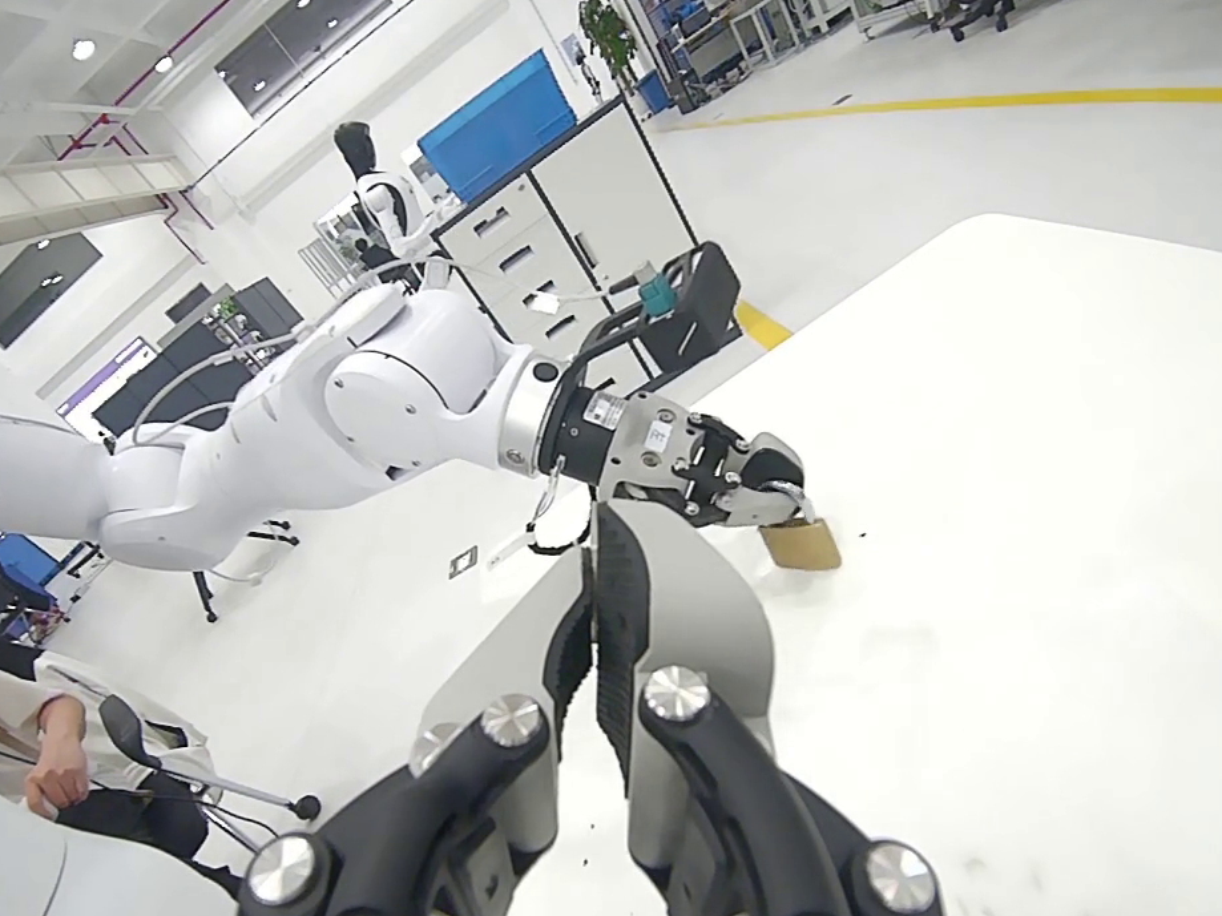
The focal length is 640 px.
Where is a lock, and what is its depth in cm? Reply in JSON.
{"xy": [805, 545], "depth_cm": 39.6}
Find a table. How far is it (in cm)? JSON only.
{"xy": [1106, 436], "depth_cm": 34.2}
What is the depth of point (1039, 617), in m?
0.297
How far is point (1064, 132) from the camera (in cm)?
213.8
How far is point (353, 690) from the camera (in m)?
2.177
